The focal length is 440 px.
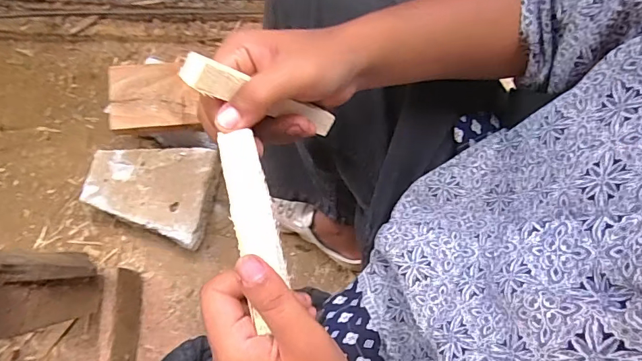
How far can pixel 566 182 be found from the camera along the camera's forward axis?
0.27 metres

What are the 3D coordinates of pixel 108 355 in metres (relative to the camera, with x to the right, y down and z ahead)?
(-0.311, 0.256, 0.644)

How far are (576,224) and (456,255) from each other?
109 millimetres

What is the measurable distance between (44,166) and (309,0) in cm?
68.5

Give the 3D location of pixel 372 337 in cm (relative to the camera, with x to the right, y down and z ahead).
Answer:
(4.4, 13.3, 37.4)

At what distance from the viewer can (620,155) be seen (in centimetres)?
24.1

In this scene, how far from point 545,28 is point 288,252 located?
561 millimetres

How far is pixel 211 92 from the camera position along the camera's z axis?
26.8 centimetres

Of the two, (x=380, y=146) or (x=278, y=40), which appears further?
(x=380, y=146)

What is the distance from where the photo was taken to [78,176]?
83.8 cm

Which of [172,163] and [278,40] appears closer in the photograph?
[278,40]

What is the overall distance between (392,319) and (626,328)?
212 millimetres

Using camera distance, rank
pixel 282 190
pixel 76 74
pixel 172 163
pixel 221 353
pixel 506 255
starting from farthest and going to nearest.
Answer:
1. pixel 76 74
2. pixel 172 163
3. pixel 282 190
4. pixel 506 255
5. pixel 221 353

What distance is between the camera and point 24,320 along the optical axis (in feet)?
1.64

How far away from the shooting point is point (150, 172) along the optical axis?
75.8 centimetres

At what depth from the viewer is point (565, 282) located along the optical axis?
24.5 cm

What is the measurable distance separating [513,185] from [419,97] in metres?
0.15

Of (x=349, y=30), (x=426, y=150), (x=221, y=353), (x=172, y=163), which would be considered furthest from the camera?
(x=172, y=163)

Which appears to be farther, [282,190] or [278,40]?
[282,190]

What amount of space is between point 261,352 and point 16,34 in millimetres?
983

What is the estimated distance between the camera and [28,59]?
900mm

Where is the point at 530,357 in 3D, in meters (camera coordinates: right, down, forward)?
(0.108, 0.091, 0.227)

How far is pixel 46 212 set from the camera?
0.82m
